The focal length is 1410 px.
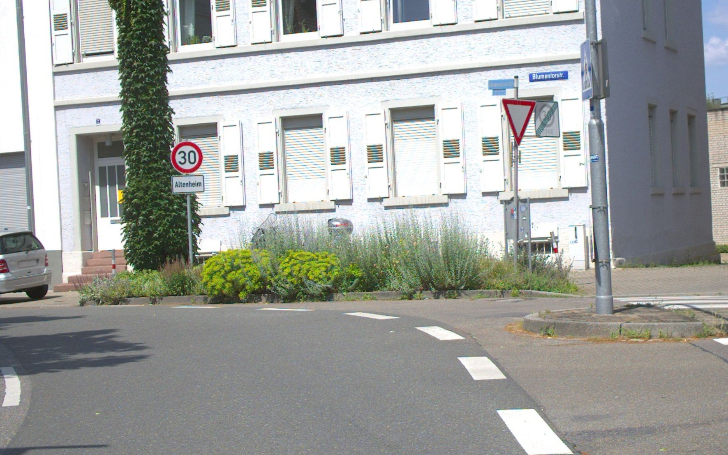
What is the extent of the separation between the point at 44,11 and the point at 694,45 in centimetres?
1600

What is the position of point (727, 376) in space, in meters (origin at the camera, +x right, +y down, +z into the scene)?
(2.72, 1.11, 10.57)

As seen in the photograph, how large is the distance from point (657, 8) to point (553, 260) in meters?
11.5

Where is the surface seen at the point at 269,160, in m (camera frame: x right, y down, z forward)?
(-2.10, -1.47, 31.14)

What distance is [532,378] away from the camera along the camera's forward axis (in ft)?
35.4

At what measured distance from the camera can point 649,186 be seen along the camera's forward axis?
99.9 ft

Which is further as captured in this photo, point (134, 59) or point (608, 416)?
point (134, 59)

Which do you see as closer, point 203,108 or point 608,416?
point 608,416

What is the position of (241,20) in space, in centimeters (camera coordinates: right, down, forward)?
(-272, -456, 3124)

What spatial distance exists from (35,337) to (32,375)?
4.35m

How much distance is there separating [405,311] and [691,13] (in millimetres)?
19606

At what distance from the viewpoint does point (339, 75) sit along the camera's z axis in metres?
30.4

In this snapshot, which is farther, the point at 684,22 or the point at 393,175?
the point at 684,22

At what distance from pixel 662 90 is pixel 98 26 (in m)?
13.1

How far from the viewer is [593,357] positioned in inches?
481

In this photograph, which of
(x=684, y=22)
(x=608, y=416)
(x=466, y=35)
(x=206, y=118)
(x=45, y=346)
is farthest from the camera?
(x=684, y=22)

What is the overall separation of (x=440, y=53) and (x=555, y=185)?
3.68 metres

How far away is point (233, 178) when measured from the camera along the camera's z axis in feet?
104

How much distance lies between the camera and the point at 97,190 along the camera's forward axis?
3312 centimetres

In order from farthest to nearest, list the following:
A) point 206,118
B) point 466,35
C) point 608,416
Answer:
point 206,118 > point 466,35 > point 608,416

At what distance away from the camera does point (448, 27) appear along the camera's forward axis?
29.5m

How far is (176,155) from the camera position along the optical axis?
2650cm

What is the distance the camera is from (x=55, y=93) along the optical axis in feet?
109
